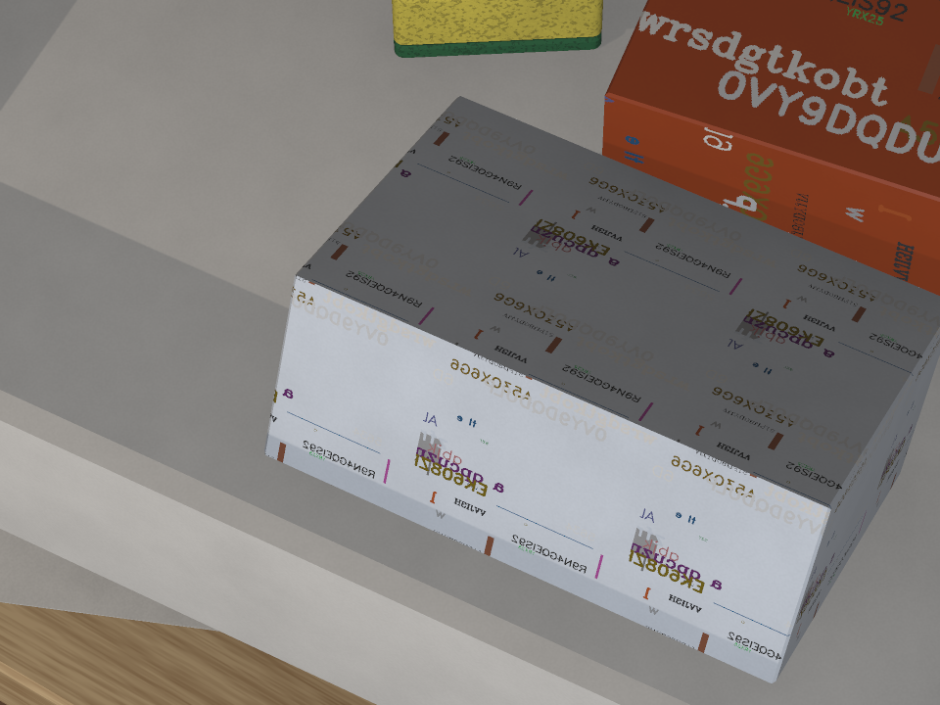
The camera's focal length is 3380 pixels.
At what distance from the camera does the spot at 763,385 appear?
A: 50.7 inches B: 72.2 inches C: 35.7 inches
Answer: C
the depth at the spot at 85,266?
A: 165.4 inches B: 40.4 inches C: 81.8 inches D: 334.5 inches
Answer: B
How far from the camera would you say the box at 605,383 is?
A: 8.7 inches B: 17.5 inches C: 35.2 inches D: 70.9 inches
Answer: C
Depth reading at the spot at 175,179?
A: 41.1 inches B: 74.5 inches
Answer: A
If you measured straight from the spot at 85,266 to the spot at 868,147 with a ruler, what would you get?
A: 4.8 inches B: 19.3 inches C: 9.6 inches D: 38.9 inches
Answer: C
i need the depth for the spot at 176,602
A: 38.1 inches B: 60.5 inches
Answer: A
How far from the camera would you say the spot at 705,40 is?
A: 23.5 inches B: 38.2 inches
Answer: B
